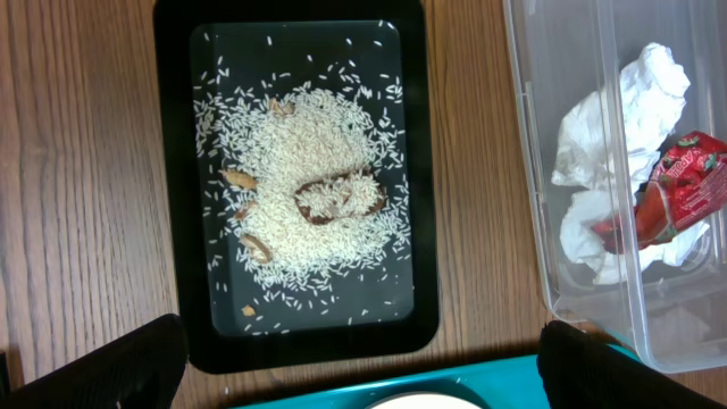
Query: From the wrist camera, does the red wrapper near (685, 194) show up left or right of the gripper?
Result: right
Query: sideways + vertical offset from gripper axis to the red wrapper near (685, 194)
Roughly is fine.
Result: right 10 inches, down 2 inches
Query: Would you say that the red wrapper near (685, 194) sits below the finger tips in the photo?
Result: no
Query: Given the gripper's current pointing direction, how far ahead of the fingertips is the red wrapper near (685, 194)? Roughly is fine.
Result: 8 inches
